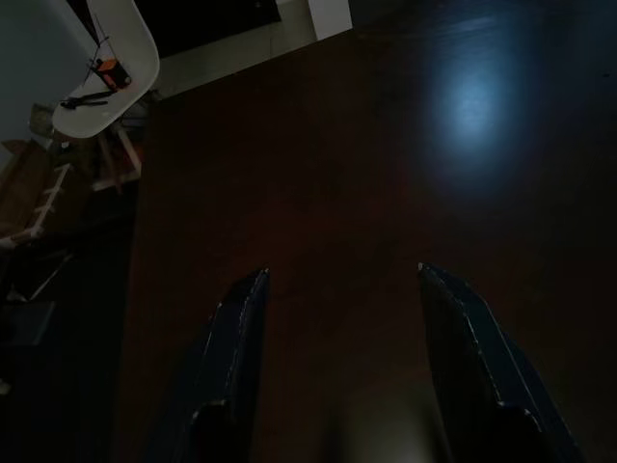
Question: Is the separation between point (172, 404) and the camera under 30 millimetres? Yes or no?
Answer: no

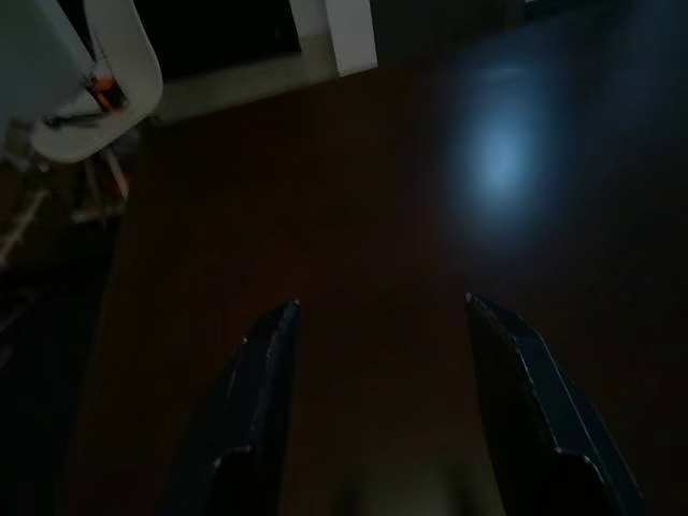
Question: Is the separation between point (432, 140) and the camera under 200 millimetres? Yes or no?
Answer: no

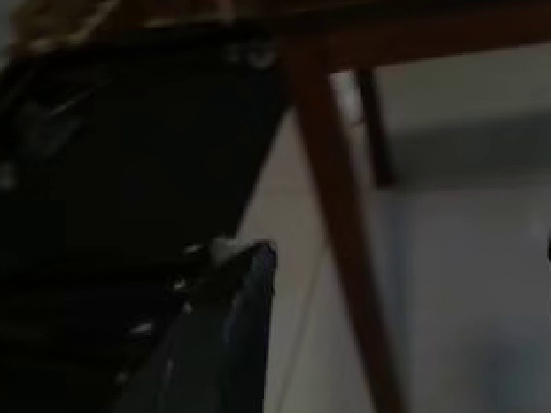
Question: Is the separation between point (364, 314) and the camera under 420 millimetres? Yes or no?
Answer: no

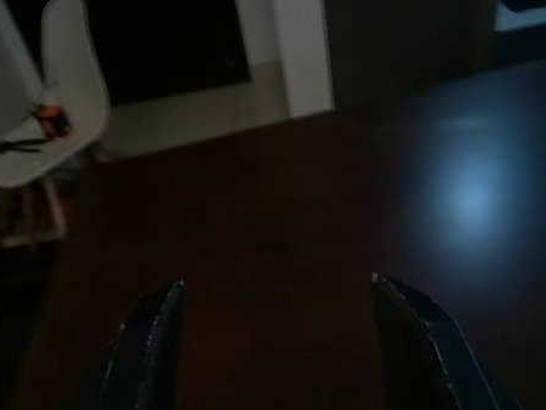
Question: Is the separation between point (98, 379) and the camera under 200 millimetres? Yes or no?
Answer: yes

